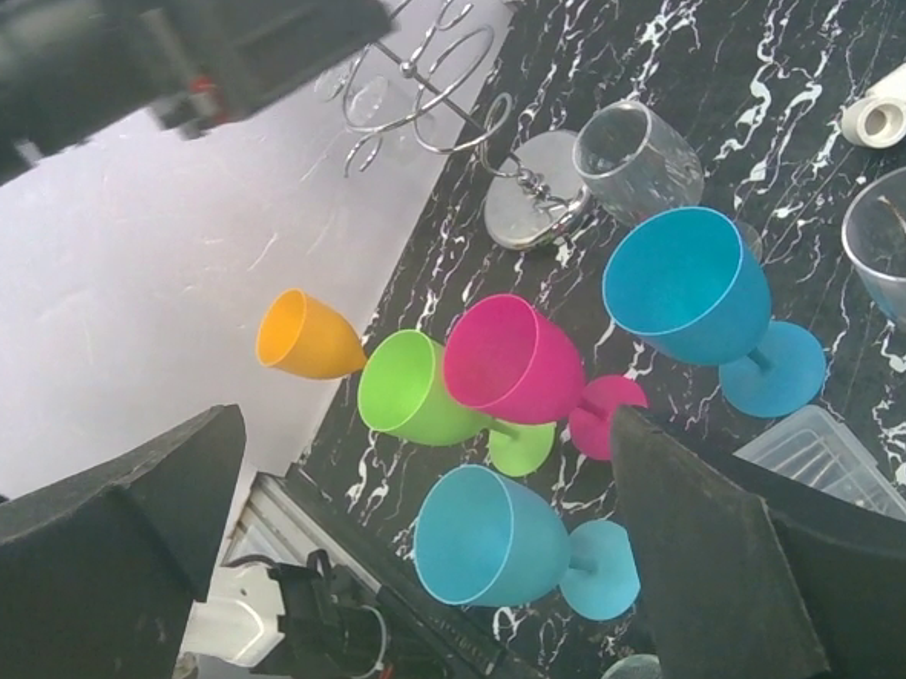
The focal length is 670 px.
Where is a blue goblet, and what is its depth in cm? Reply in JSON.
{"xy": [687, 290], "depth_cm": 43.6}
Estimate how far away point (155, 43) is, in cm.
24.9
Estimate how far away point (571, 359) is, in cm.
46.1
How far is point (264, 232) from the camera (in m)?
0.82
